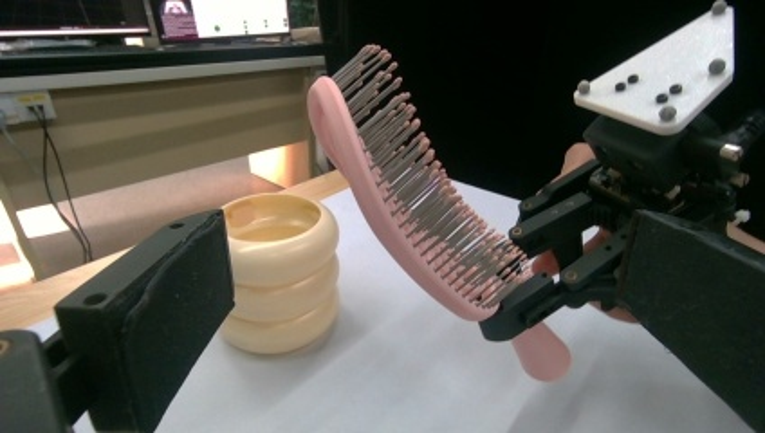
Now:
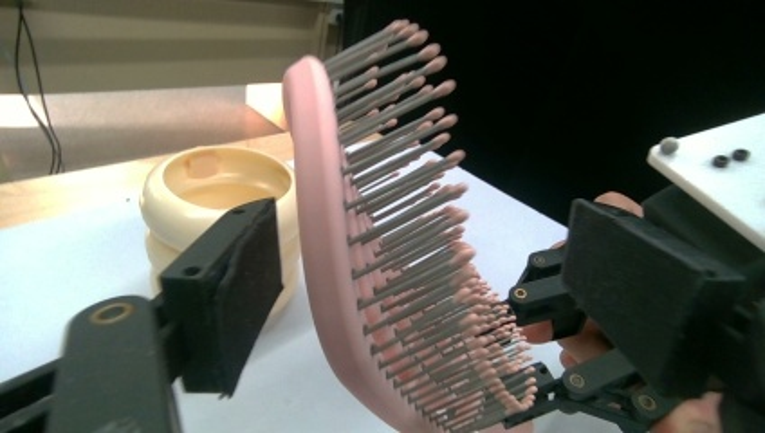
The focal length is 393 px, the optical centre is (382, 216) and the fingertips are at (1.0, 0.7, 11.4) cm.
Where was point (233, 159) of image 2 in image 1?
[266, 205]
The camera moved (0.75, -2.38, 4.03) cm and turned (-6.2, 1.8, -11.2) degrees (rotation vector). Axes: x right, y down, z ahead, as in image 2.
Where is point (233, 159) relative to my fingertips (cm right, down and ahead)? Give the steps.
In image 1: (266, 205)
Lens distortion: small
With the camera's turn undone = (266, 205) rotated by (6.2, -1.8, 11.2) degrees = (260, 138)
Shift in x = 260 − 233 = 27 px
Pixels from centre = 260 − 382 = -122 px
Depth = (focal length × move right − pixels from centre × move ahead) / shift = (393 × 0.75 − (-122) × 4.03) / 27 = (294.75 − (-491.66)) / 27 = 786.41 / 27 = 29.1 cm
Right of the camera = (x − centre x) × depth / focal length = (233 − 382) × 29.1 / 393 = -11.0 cm
Down from the camera = (y − centre y) × depth / focal length = (159 − 216) × 29.1 / 393 = -4.2 cm
Offset = (right, down, depth) − fingertips = (-11.0, -4.2, 29.1) − (1.0, 0.7, 11.4) = (-12.0, -4.9, 17.7) cm
If I closed now, would that point be between the fingertips? no
